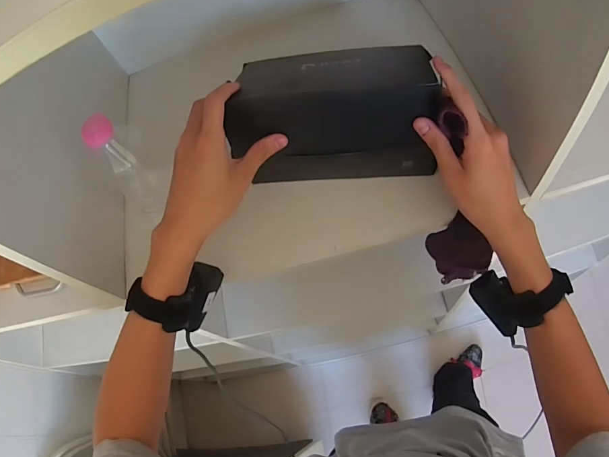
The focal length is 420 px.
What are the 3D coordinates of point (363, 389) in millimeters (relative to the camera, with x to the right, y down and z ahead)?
(226, 585, 1435)

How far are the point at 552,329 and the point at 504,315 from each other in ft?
0.213

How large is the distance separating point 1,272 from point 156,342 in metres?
0.339

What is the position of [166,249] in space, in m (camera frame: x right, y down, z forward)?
(-0.119, 0.018, 0.343)

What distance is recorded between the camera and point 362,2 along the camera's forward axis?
54.1 cm

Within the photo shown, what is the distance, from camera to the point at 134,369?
33.8cm

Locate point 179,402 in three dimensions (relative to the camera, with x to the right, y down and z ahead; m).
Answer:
(-0.463, 0.666, 1.432)

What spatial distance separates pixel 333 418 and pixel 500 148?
1.307m

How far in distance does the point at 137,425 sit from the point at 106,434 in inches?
1.37

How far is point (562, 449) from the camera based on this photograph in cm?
32.6

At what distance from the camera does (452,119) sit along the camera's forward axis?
331 mm

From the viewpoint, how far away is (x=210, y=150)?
0.345 metres

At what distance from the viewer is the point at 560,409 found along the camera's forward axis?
322 millimetres

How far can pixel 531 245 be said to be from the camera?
0.334 metres

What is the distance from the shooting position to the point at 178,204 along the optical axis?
34.4 centimetres

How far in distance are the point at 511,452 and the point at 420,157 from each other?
45.2cm

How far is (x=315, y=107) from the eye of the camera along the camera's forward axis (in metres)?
0.373
